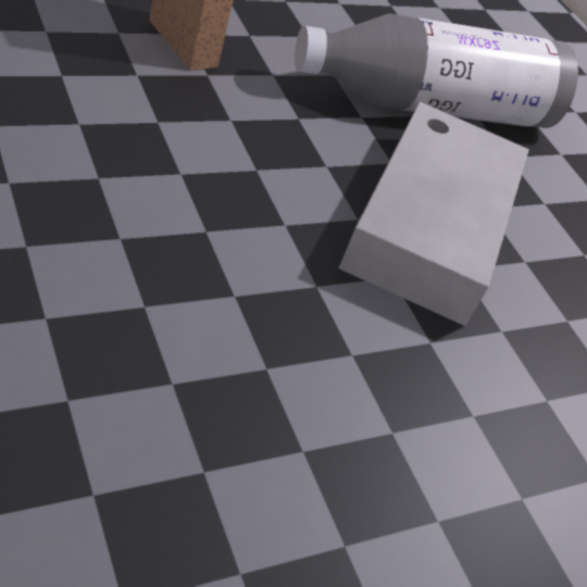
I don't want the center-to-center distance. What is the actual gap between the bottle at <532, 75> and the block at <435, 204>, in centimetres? approx. 1.4cm
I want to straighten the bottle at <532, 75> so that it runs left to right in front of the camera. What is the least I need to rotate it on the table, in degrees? approx. 9°
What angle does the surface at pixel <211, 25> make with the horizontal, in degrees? approx. 90°
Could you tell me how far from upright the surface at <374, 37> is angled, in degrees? approx. 56°
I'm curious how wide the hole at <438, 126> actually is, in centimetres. approx. 1.5cm
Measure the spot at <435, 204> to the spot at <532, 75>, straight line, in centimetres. approx. 16.3cm
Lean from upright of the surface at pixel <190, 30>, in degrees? approx. 0°
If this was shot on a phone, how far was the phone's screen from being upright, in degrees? approx. 44°
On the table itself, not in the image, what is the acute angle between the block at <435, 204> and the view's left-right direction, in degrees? approx. 70°
